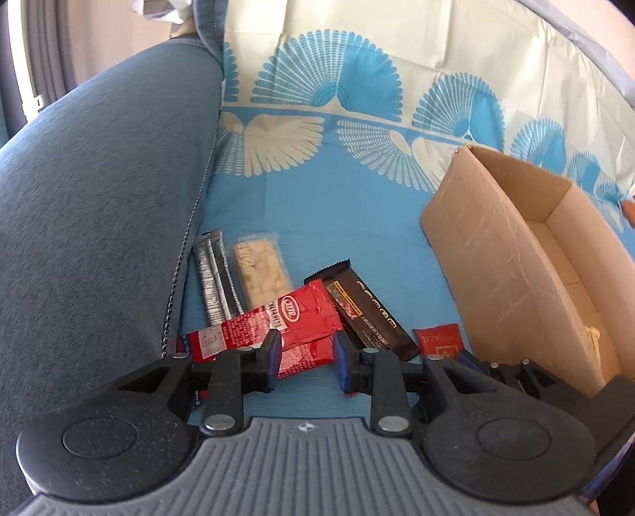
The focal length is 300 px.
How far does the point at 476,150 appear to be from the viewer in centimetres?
28.9

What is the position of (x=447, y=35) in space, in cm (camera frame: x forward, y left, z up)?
(39.5, -27.0, 44.9)

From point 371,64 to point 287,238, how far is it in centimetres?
36.6

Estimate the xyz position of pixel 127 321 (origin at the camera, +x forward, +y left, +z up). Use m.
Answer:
(0.134, 0.096, -0.029)

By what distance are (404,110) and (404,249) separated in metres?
0.311

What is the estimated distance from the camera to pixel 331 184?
40.0 centimetres

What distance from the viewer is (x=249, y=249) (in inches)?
10.74

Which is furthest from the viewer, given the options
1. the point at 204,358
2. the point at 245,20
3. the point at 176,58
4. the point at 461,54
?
the point at 461,54

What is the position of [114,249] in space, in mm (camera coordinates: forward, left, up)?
(133, 103, 9)

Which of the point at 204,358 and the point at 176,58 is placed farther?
the point at 176,58

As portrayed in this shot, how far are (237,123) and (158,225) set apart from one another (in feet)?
1.099

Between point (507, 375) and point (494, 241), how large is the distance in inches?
5.04

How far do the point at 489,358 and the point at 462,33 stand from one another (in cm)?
58.9

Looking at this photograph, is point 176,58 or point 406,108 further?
point 406,108

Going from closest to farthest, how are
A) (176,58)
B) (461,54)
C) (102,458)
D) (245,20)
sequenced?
(102,458), (176,58), (245,20), (461,54)

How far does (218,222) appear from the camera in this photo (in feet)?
1.094

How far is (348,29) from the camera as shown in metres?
0.385

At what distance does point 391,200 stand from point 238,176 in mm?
216

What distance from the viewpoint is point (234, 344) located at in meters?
0.213

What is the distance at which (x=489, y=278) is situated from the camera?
250 millimetres

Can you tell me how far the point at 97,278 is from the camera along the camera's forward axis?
0.382 feet

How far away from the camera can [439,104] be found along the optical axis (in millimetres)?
480
